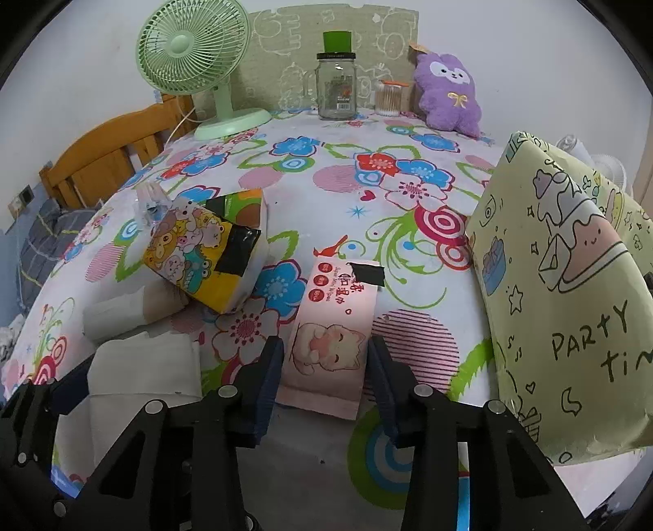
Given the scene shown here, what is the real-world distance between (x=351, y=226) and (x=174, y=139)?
625 millimetres

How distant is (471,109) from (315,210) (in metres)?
0.424

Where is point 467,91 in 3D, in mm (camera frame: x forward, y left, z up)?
(330, -281, 371)

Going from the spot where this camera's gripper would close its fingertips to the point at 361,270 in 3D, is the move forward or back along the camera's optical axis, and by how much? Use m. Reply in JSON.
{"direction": "forward", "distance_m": 0.020}

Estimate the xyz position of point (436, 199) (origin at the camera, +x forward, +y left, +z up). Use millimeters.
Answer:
(214, -106, 76)

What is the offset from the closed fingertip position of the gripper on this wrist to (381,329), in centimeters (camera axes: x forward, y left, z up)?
(0.4, -3.0, 1.0)

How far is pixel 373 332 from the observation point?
13.2 cm

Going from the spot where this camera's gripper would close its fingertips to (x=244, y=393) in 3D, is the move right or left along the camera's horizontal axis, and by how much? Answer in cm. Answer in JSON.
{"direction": "left", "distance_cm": 2.8}

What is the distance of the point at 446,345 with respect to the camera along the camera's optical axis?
123 millimetres

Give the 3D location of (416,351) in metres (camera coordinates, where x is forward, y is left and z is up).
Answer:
(0.123, -0.049, -0.038)

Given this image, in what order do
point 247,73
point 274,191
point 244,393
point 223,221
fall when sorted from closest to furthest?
point 244,393
point 223,221
point 274,191
point 247,73

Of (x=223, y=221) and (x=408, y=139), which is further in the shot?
(x=408, y=139)

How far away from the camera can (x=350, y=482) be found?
3.27 inches

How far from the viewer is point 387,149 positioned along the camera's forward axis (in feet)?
0.972

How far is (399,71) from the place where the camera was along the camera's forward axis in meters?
0.408

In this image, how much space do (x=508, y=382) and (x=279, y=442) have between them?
0.364 feet

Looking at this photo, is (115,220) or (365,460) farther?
(115,220)

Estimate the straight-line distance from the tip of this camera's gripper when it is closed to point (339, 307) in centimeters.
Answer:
2.3

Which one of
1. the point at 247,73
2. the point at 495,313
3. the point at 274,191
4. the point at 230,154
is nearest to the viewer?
the point at 495,313

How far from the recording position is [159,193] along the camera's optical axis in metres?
0.230

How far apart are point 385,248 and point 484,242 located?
2.75 inches

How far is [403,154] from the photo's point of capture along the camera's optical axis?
0.286 metres

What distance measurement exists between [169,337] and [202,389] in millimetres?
37

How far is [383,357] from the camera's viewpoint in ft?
0.323

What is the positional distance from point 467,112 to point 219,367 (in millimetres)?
541

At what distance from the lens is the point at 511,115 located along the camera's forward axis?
16.35 inches

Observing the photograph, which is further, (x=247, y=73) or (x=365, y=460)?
(x=247, y=73)
